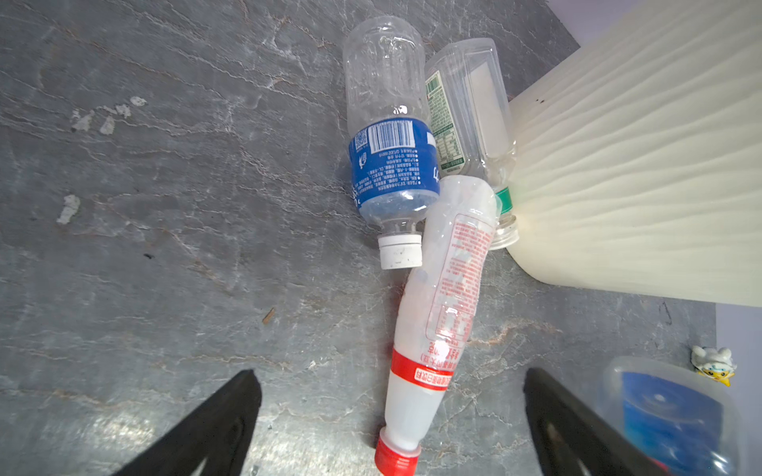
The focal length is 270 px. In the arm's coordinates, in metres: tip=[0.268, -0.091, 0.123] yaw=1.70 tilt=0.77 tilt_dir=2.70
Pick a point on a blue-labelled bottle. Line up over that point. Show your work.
Blue-labelled bottle: at (393, 146)
Where the gripper would land: (309, 334)
Error right in the picture ≈ 0.033 m
Error up in the picture ≈ 0.115 m
Picture right, in the arm's axes = (cos(yaw), sin(yaw)) = (cos(1.70), sin(1.70)) = (-0.129, 0.992)
Picture up, in the arm's axes = (-sin(yaw), cos(yaw)) = (-0.992, -0.129)
Move = error right * picture right + error up * picture up = 0.033 * (-0.129, 0.992) + 0.115 * (-0.992, -0.129) = (-0.118, 0.018) m
Goal = tip + move = (0.268, -0.091) + (-0.118, 0.018) = (0.150, -0.073) m
Distance to move = sqrt((-0.118)^2 + 0.018^2) = 0.119 m
Already lined up (within 0.02 m)? 0.119 >= 0.02, so no
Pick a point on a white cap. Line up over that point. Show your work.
White cap: at (400, 246)
Where the gripper would land: (309, 334)
Error right in the picture ≈ 0.048 m
Error up in the picture ≈ 0.056 m
Picture right, in the arm's axes = (cos(yaw), sin(yaw)) = (cos(1.70), sin(1.70)) = (-0.129, 0.992)
Picture up, in the arm's axes = (-sin(yaw), cos(yaw)) = (-0.992, -0.129)
Move = error right * picture right + error up * picture up = 0.048 * (-0.129, 0.992) + 0.056 * (-0.992, -0.129) = (-0.062, 0.040) m
Goal = tip + move = (0.268, -0.091) + (-0.062, 0.040) = (0.206, -0.051) m
Distance to move = sqrt((-0.062)^2 + 0.040^2) = 0.074 m
Already lined up (within 0.02 m)? 0.074 >= 0.02, so no
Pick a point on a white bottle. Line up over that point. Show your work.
White bottle: at (437, 306)
Where the gripper would land: (309, 334)
Error right in the picture ≈ 0.074 m
Error up in the picture ≈ 0.020 m
Picture right, in the arm's axes = (cos(yaw), sin(yaw)) = (cos(1.70), sin(1.70)) = (-0.129, 0.992)
Picture up, in the arm's axes = (-sin(yaw), cos(yaw)) = (-0.992, -0.129)
Move = error right * picture right + error up * picture up = 0.074 * (-0.129, 0.992) + 0.020 * (-0.992, -0.129) = (-0.029, 0.071) m
Goal = tip + move = (0.268, -0.091) + (-0.029, 0.071) = (0.239, -0.020) m
Distance to move = sqrt((-0.029)^2 + 0.071^2) = 0.077 m
Already lined up (within 0.02 m)? 0.077 >= 0.02, so no
